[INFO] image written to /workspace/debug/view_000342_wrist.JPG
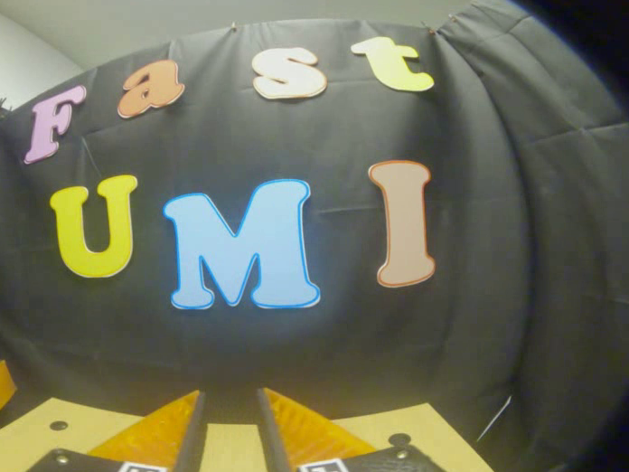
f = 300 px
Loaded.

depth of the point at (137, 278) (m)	0.593
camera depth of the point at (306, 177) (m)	0.623
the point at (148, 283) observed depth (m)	0.593
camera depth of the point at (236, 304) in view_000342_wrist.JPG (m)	0.595
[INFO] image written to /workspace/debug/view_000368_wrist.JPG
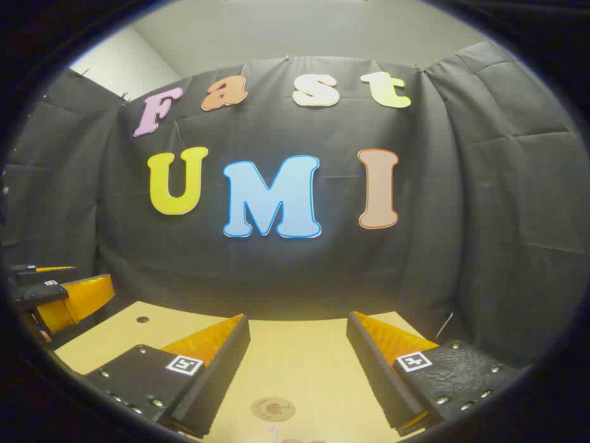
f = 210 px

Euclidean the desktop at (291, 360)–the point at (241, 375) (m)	0.142
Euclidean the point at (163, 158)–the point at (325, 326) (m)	0.955
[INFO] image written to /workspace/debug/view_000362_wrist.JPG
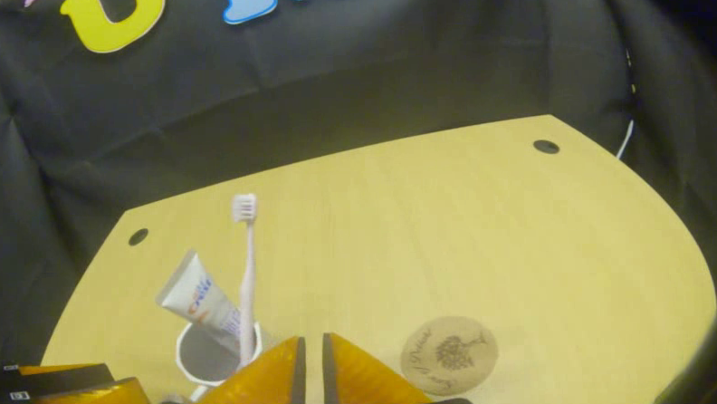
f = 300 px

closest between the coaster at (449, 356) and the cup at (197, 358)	cup
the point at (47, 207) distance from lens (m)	0.527
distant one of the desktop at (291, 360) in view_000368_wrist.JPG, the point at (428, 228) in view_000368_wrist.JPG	point at (428, 228) in view_000368_wrist.JPG
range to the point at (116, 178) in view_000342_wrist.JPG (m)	0.610
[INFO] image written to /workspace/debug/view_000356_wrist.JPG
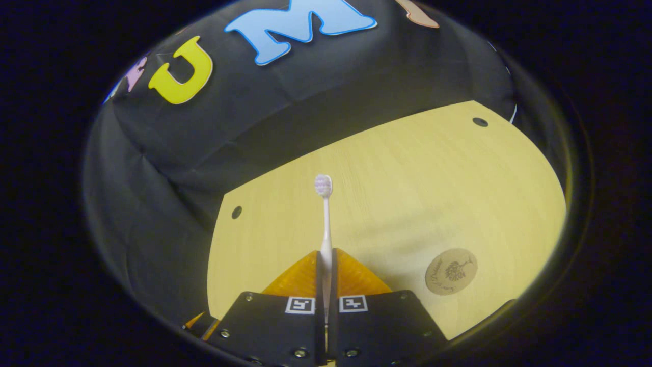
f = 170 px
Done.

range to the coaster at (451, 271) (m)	0.177
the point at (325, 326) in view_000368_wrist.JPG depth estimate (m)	0.607
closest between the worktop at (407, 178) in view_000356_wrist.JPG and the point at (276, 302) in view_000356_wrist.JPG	point at (276, 302) in view_000356_wrist.JPG
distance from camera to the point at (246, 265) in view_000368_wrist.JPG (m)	0.689
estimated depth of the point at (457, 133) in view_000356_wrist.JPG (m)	0.311
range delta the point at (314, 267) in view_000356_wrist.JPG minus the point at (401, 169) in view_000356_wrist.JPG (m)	-0.222
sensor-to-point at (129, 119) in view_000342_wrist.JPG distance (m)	0.626
